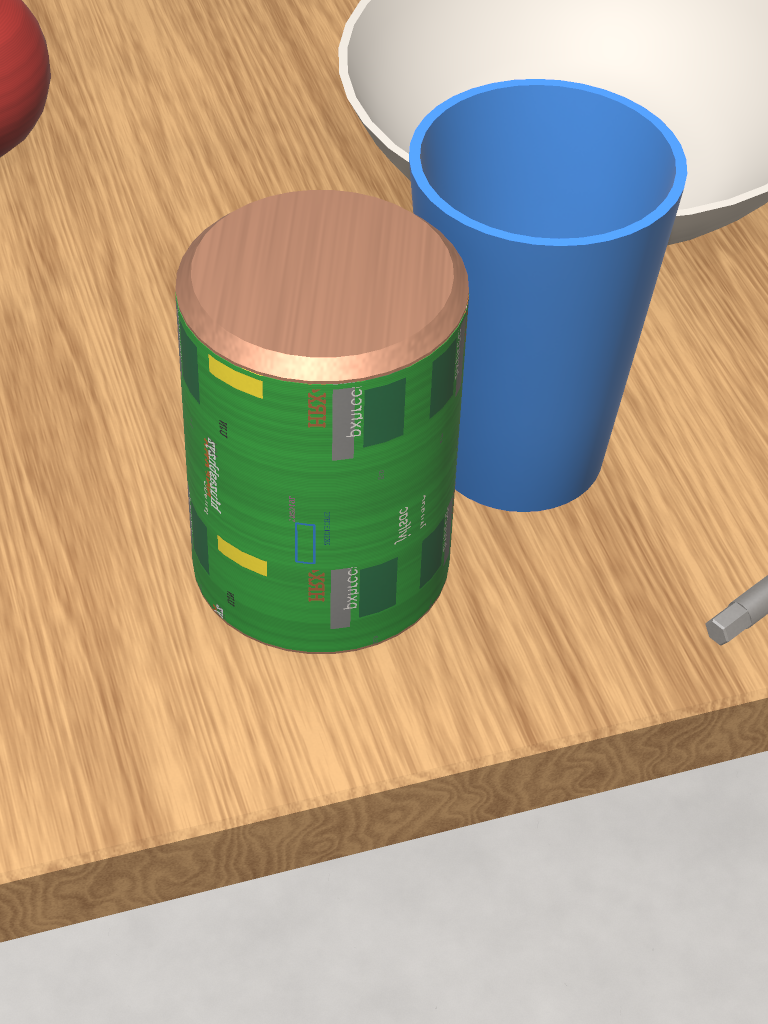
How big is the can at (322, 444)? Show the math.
True size ≈ 12.6 cm
Opposite edges: (322, 190), (322, 653)
Size in the image = 653 - 190 = 463 px
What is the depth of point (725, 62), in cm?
73.0
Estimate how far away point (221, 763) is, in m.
0.53
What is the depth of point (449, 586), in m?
0.58
